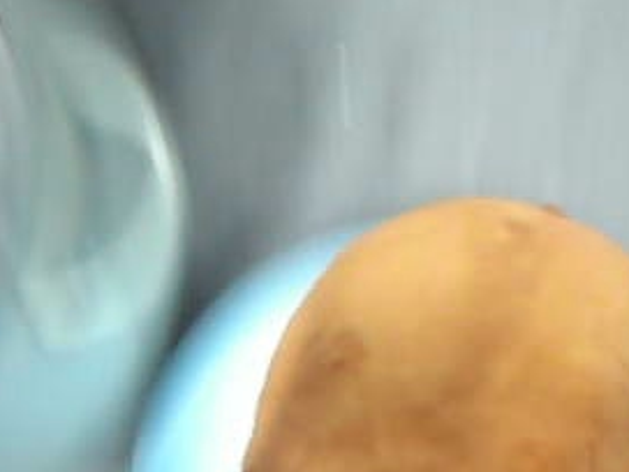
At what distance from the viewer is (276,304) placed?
1.190 feet

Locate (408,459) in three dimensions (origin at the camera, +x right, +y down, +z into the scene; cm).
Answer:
(1.0, 2.4, 10.9)

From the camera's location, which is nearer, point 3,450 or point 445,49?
point 3,450

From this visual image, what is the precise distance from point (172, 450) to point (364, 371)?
10.39 inches

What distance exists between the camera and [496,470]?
107 millimetres

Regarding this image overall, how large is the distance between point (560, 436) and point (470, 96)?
28.1 centimetres

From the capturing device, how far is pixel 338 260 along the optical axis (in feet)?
0.43

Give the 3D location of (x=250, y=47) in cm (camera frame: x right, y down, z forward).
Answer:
(-2.3, -6.9, 39.8)

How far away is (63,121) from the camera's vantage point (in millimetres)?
283

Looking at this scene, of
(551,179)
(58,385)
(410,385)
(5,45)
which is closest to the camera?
(410,385)

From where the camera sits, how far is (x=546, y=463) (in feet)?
0.35

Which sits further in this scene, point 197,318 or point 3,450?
point 197,318

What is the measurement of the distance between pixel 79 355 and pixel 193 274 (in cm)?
7.0

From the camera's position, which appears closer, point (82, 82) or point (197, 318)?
point (82, 82)

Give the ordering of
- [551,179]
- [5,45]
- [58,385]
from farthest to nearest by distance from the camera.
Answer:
[551,179], [58,385], [5,45]

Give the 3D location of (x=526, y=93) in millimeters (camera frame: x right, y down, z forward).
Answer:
(76, -52, 375)

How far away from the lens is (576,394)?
4.42 inches

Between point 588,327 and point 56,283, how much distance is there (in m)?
0.19

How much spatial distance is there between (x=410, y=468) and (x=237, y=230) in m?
0.29

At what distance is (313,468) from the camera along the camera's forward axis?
0.372 feet

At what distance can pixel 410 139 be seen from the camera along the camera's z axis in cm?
38.2

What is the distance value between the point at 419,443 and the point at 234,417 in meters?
0.27

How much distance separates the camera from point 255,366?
37.1 centimetres
